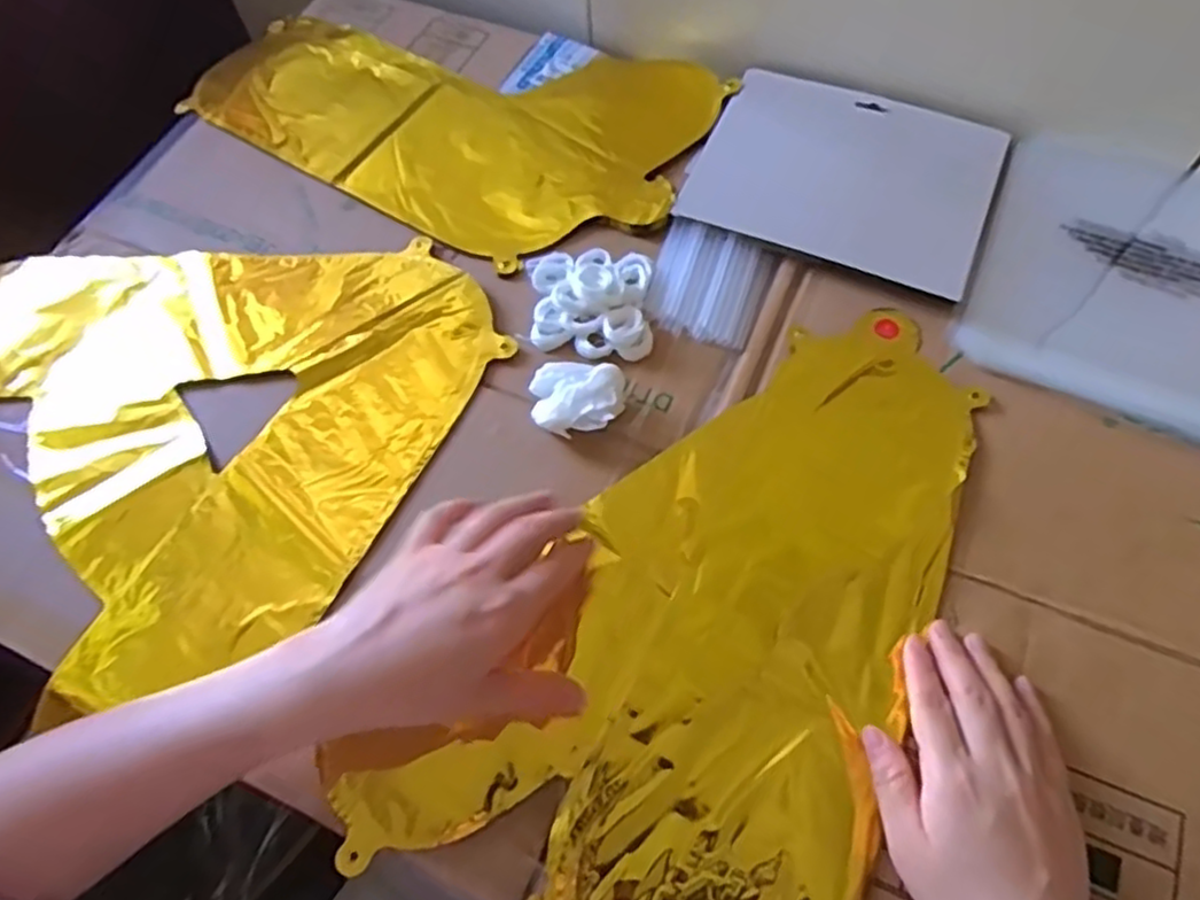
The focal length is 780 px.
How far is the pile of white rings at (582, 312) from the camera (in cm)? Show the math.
Opposite edges: (526, 270), (653, 270)
Physical size: about 8.1 cm
Apparent size = 653 - 526 = 127 px
Depth = focal length * physical size / apparent size = 780 * 8.1 / 127 = 49.7 cm
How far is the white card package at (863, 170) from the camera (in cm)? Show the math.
Opposite edges: (708, 136), (985, 222)
Physical size: about 20.2 cm
Apparent size = sqrt((985 - 708)^2 + (222 - 136)^2) = 290 px
Depth = focal length * physical size / apparent size = 780 * 20.2 / 290 = 54.3 cm
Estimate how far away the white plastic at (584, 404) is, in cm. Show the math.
Opposite edges: (529, 390), (626, 390)
Physical size: about 5.8 cm
Apparent size = 626 - 529 = 97 px
Depth = focal length * physical size / apparent size = 780 * 5.8 / 97 = 46.6 cm
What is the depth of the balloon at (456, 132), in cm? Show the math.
Opposite edges: (177, 110), (662, 167)
Physical size: about 37.6 cm
Apparent size = sqrt((662 - 177)^2 + (167 - 110)^2) = 488 px
Depth = focal length * physical size / apparent size = 780 * 37.6 / 488 = 60.1 cm
